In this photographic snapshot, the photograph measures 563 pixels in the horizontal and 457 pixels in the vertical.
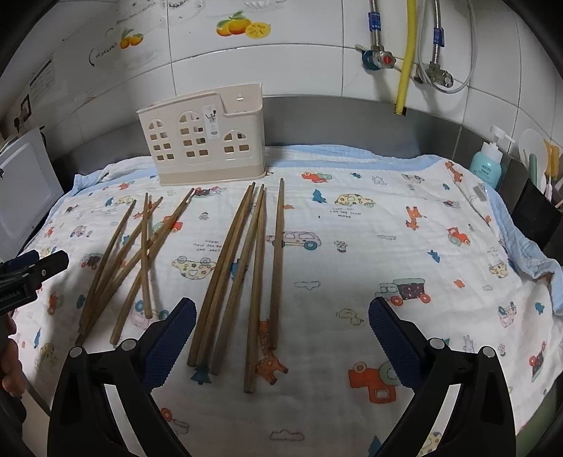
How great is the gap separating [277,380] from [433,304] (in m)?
0.154

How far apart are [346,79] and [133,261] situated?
0.458 metres

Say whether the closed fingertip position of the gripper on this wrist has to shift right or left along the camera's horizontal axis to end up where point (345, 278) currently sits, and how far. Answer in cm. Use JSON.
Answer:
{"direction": "right", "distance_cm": 5.8}

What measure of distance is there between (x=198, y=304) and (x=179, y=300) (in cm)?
2.1

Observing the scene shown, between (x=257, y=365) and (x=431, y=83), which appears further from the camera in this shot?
(x=431, y=83)

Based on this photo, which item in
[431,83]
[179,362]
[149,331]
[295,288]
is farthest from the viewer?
[431,83]

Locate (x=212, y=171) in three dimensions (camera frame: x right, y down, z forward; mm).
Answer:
(-106, -105, 311)

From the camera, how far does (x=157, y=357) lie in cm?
6.1

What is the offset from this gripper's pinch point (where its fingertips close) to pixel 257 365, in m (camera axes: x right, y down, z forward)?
(-0.018, 0.055, 0.009)

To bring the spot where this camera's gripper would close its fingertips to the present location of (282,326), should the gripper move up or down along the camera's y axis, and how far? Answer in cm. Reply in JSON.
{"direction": "down", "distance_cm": 3.2}

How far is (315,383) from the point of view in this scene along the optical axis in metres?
0.127

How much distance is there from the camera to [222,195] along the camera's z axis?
0.292 m

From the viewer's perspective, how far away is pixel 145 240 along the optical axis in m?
0.228

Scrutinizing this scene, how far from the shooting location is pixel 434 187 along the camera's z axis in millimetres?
303

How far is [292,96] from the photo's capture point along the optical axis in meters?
0.332

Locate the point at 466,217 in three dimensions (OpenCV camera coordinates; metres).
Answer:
(0.293, -0.035, 0.246)

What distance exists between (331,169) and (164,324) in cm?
33.3

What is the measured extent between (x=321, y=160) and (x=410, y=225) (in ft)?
0.663

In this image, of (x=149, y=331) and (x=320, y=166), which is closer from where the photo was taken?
(x=149, y=331)

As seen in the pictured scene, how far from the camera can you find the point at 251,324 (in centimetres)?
16.0

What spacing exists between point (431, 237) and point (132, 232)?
0.391 m

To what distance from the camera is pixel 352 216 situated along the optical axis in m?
0.251

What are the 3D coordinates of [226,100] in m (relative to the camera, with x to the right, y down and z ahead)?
(-0.086, -0.219, 0.281)

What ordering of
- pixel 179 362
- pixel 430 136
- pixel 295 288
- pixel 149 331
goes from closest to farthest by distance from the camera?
pixel 149 331
pixel 179 362
pixel 295 288
pixel 430 136

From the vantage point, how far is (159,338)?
0.066m

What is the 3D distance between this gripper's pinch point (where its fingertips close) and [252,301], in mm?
54

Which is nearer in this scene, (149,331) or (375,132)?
(149,331)
